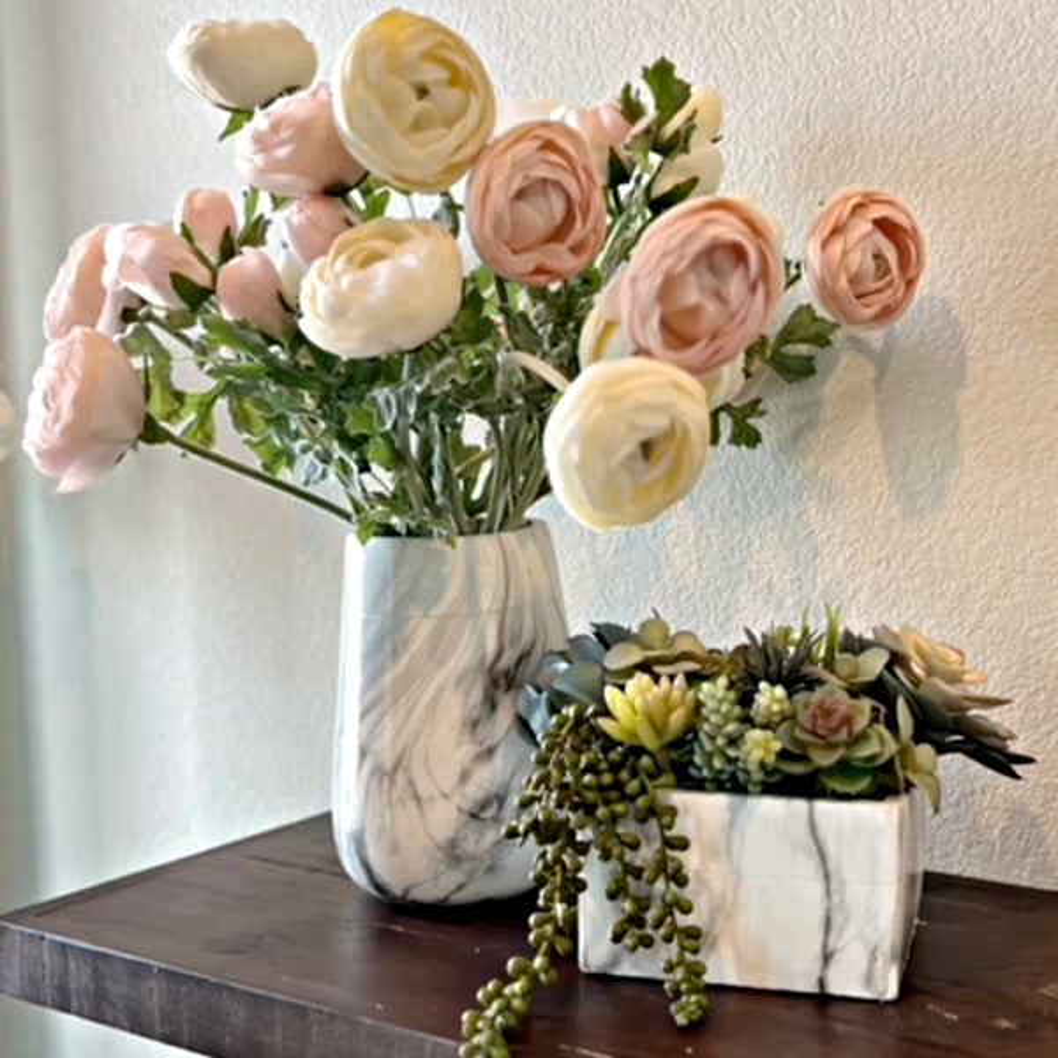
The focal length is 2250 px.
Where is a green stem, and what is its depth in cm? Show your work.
Position in the image: (238, 468)
Endpoints: (145, 427), (351, 517)
Apparent span = sqrt((351 - 145)^2 + (517 - 427)^2) = 225 px
Physical span ≈ 11.6 cm
Depth = focal length * physical span / apparent span = 2250 * 11.6 / 225 = 116.0 cm
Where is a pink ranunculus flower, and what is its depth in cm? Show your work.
Position in the image: (702, 283)
Endpoints: (655, 357), (753, 207)
Apparent span = sqrt((753 - 655)^2 + (357 - 207)^2) = 179 px
Physical span ≈ 8.4 cm
Depth = focal length * physical span / apparent span = 2250 * 8.4 / 179 = 105.6 cm
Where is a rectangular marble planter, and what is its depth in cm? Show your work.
Position in the image: (787, 893)
Endpoints: (582, 914), (921, 879)
Apparent span = sqrt((921 - 582)^2 + (914 - 879)^2) = 341 px
Physical span ≈ 15.9 cm
Depth = focal length * physical span / apparent span = 2250 * 15.9 / 341 = 104.9 cm
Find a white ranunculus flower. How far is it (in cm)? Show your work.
Position in the image: (413, 101)
Endpoints: (376, 18), (450, 186)
Apparent span = sqrt((450 - 376)^2 + (186 - 18)^2) = 184 px
Physical span ≈ 8.5 cm
Depth = focal length * physical span / apparent span = 2250 * 8.5 / 184 = 103.9 cm
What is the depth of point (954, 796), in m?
1.252
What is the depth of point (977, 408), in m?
1.230
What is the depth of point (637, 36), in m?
1.334
